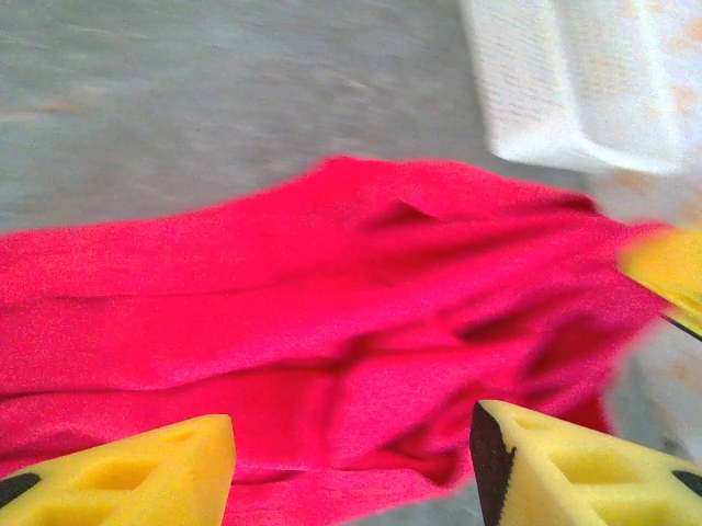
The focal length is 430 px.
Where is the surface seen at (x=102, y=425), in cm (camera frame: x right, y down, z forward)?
(-11.8, 7.9, 20.8)

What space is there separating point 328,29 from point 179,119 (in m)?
0.167

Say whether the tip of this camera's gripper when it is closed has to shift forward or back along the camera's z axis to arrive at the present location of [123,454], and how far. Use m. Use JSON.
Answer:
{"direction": "back", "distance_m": 0.022}

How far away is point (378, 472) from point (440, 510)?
0.398ft

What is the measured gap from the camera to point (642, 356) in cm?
63.2

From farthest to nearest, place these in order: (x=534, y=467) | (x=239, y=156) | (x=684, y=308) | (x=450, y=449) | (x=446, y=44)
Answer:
1. (x=446, y=44)
2. (x=239, y=156)
3. (x=450, y=449)
4. (x=684, y=308)
5. (x=534, y=467)

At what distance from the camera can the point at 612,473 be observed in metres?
0.068

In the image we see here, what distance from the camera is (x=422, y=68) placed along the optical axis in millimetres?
427

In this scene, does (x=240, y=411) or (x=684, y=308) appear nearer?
(x=684, y=308)

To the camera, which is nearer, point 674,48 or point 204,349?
point 204,349

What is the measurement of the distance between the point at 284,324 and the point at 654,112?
535 mm

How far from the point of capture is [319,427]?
248 millimetres

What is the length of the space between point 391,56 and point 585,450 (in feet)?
1.319

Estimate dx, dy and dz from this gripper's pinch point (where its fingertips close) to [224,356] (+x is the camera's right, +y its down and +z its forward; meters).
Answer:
(-0.067, 0.015, 0.139)

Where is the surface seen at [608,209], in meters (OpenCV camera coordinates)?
(0.387, -0.080, 0.631)

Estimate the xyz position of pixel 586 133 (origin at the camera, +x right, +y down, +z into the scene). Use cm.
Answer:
(31.8, -17.3, 56.6)

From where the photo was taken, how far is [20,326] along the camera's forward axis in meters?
0.204

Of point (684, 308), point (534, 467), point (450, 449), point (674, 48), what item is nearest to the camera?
point (534, 467)

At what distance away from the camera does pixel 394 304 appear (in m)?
0.243

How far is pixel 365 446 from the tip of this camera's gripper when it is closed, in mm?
175

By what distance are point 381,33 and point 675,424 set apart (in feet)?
2.176

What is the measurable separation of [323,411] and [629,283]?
171 mm

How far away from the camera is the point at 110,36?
0.855 ft

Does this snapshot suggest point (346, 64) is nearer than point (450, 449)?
No

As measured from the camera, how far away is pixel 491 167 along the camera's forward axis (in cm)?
46.3

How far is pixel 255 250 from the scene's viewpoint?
0.837 ft

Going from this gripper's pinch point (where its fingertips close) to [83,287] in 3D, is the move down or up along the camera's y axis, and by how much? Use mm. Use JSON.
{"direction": "up", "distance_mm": 23}
